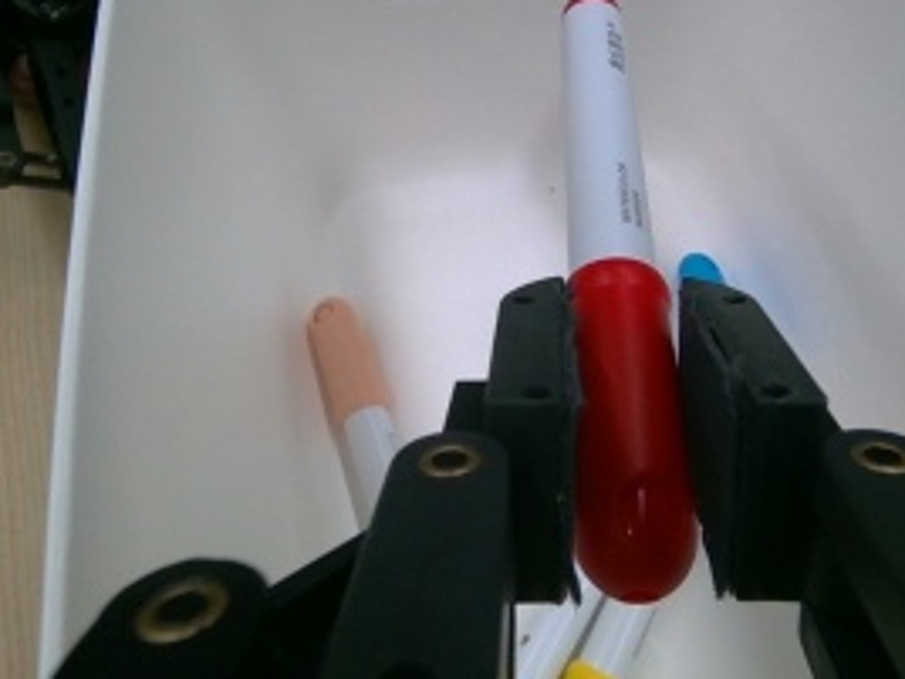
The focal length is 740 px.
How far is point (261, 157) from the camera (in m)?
0.23
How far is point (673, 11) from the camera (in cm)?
25.7
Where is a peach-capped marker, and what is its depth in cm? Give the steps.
Position in the image: (346, 366)
Endpoints: (325, 417), (388, 402)
Apparent size = √((388 − 325)² + (417 − 402)²) = 65 px
Actual size ≈ 2.0 cm
Distance from the camera = focal length × actual size / apparent size = 740 × 2.0 / 65 = 22.8 cm
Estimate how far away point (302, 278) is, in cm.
25.3
